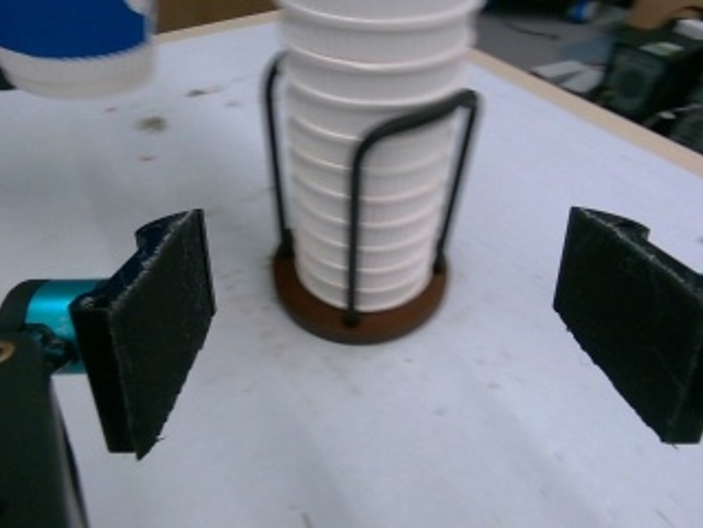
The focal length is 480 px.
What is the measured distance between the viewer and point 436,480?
210mm

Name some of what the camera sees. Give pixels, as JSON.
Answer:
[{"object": "wire holder", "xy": [361, 221]}]

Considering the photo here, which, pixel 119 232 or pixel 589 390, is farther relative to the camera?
pixel 119 232

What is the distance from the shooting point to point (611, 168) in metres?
0.387

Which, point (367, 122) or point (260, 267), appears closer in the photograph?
point (367, 122)

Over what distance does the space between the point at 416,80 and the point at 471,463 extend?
16.5 cm

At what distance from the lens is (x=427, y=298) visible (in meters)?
0.270

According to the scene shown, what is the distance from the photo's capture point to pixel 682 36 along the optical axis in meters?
1.433

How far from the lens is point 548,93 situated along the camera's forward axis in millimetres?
482

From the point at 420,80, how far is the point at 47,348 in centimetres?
14.9

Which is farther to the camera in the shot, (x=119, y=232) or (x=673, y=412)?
(x=119, y=232)

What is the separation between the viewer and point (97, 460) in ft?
0.694

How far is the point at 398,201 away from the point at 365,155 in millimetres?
36

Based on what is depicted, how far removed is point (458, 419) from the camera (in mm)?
231

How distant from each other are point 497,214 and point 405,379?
0.156 meters

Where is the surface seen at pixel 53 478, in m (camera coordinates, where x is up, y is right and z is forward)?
(-0.021, -0.030, 0.047)

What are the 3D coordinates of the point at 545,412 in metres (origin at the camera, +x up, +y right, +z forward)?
(-0.073, 0.095, 0.234)

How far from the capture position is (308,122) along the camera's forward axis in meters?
0.193
